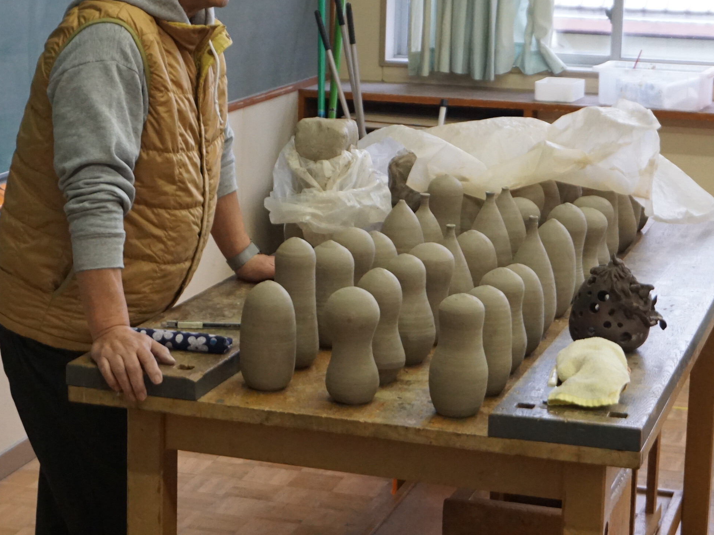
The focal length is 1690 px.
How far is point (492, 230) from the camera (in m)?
3.25
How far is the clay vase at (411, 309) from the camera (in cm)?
283.9
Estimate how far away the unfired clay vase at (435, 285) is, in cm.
297.9
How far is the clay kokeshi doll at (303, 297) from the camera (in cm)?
279.3
